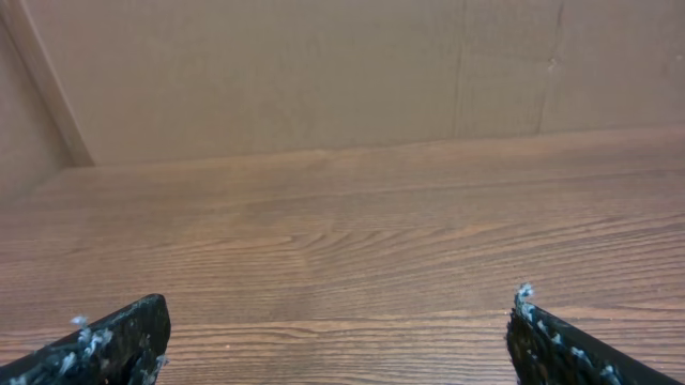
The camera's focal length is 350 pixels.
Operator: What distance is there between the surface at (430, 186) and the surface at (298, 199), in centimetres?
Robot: Approximately 18.4cm
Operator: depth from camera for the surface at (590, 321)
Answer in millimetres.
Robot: Approximately 276mm
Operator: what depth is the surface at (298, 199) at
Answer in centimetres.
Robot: Approximately 48.2cm
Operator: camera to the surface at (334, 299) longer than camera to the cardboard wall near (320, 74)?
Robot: No
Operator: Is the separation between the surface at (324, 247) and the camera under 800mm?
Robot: Yes
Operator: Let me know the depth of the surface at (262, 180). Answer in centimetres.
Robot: Approximately 54.5cm
